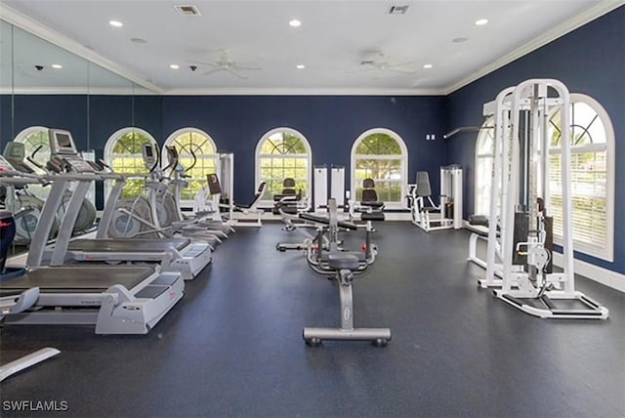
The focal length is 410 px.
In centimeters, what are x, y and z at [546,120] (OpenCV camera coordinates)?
(212, -80, 369)

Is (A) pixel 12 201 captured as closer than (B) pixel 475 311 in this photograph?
No

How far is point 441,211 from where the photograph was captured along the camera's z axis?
28.2ft

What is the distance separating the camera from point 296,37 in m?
5.73

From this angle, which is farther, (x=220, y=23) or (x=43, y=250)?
(x=220, y=23)

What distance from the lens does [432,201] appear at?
31.3ft

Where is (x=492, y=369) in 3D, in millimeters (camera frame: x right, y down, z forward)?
(1076, 959, 2426)

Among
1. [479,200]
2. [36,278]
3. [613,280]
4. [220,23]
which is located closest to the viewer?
[36,278]

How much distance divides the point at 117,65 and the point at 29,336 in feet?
19.4

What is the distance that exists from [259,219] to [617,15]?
6665 mm

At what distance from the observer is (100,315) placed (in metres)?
2.93

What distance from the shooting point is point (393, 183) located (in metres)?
9.81

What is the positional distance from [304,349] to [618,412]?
1711mm

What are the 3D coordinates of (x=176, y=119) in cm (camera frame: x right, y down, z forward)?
(-324, -213, 967)

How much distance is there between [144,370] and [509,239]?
10.4ft

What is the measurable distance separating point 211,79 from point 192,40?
104 inches

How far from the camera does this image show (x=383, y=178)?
32.2ft

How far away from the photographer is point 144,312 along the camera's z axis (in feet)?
9.56

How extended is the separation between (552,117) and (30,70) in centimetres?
731

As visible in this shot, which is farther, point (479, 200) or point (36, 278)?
point (479, 200)

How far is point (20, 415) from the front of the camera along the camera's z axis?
1.94 meters

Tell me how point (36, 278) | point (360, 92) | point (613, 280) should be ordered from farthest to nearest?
point (360, 92) → point (613, 280) → point (36, 278)

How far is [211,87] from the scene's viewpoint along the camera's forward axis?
30.7 feet
